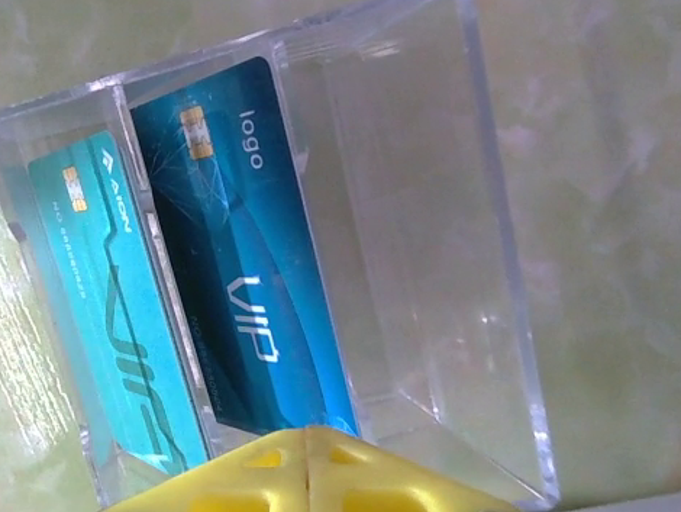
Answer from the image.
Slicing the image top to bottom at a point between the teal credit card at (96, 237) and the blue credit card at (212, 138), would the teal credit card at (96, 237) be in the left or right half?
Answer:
Left
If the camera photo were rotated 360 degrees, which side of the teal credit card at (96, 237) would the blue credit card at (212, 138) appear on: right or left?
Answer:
Right
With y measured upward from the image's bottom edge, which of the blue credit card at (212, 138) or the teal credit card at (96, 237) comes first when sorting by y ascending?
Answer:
The teal credit card
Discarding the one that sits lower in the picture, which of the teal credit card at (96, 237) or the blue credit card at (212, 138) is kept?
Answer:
The blue credit card
